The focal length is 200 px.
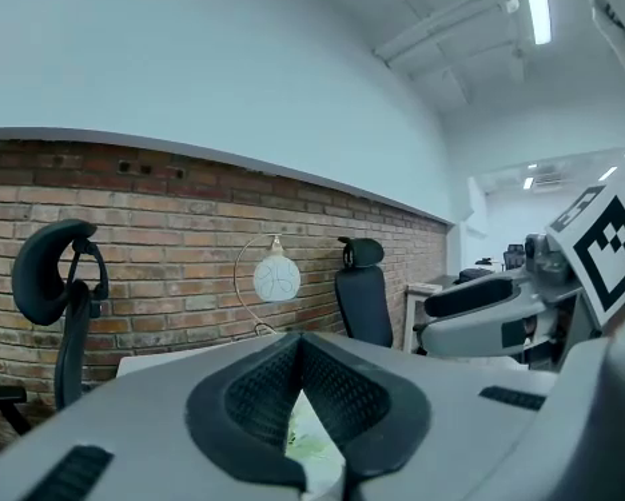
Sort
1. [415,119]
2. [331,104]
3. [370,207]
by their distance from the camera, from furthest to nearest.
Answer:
[415,119] > [370,207] > [331,104]

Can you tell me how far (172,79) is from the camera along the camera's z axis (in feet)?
1.387

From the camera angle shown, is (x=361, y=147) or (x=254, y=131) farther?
(x=361, y=147)

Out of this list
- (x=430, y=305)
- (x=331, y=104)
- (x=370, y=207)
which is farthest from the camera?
(x=370, y=207)

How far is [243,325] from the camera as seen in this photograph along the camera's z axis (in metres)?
0.752

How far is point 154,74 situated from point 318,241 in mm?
948

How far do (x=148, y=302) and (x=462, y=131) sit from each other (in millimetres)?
3668

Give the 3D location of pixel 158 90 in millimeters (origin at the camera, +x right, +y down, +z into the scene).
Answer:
(-466, -484, 402)

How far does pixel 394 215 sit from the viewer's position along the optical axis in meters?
1.494

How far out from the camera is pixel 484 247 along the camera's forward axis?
4.335m

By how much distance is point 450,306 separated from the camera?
0.645ft

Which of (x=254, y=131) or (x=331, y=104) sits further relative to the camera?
(x=331, y=104)

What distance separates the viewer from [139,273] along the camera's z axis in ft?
1.698

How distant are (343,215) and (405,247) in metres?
0.802

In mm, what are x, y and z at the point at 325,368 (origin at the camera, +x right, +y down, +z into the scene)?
(6, 53, 85)

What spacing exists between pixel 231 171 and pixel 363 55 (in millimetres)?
1427

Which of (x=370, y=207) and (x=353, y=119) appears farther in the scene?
(x=370, y=207)

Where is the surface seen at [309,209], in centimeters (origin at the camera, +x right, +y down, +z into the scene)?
(-1.5, -20.1, 95.7)

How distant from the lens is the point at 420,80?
5.792 feet

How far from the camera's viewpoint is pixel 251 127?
2.018ft

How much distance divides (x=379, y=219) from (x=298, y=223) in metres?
0.701

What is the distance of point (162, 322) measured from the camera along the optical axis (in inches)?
22.05

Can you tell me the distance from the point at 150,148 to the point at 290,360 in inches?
28.64
